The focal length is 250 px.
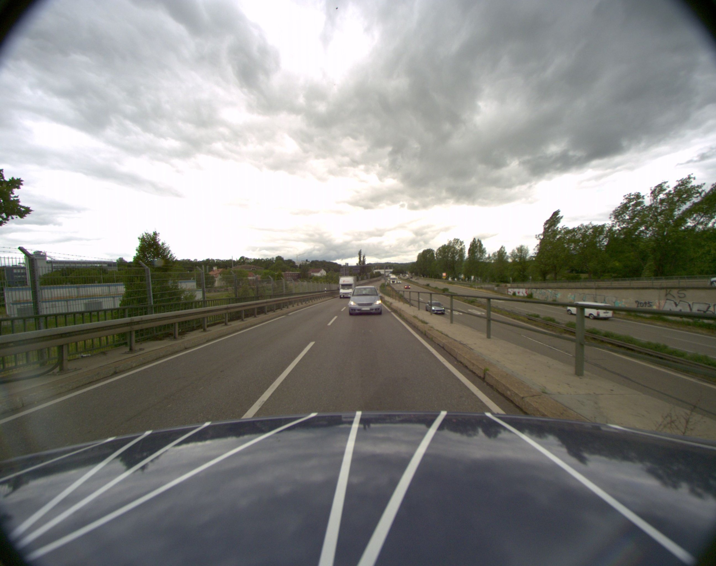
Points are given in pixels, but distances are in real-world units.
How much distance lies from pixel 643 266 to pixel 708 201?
12.0 metres

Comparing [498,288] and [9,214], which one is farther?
[498,288]

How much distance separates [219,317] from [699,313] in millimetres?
43433

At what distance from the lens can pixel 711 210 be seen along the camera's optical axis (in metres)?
40.9

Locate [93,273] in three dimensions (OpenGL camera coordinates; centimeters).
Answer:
(-626, 29, -592)

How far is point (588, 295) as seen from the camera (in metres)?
38.7

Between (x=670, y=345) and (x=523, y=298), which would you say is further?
(x=523, y=298)

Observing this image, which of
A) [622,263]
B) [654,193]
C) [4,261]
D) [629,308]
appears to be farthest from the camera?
[622,263]

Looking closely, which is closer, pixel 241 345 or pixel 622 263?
pixel 241 345

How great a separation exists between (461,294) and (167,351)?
63863mm

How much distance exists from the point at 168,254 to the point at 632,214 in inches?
2596

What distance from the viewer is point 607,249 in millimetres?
48796

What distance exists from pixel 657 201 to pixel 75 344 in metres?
71.1

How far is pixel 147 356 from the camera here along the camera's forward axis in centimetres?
599

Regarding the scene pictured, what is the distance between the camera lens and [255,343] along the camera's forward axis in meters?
7.74

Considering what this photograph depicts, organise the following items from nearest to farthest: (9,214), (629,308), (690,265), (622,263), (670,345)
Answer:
(9,214), (670,345), (629,308), (690,265), (622,263)

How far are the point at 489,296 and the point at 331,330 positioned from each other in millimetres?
57517

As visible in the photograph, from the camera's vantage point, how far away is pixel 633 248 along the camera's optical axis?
42.8 metres

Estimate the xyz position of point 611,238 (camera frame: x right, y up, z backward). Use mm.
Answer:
(45327, 8414, -45284)

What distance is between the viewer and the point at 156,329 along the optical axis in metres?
6.35

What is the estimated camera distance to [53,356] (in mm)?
4229

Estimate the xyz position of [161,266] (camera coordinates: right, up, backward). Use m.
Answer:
(-8.47, 0.81, -10.76)

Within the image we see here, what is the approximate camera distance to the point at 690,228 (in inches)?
1498
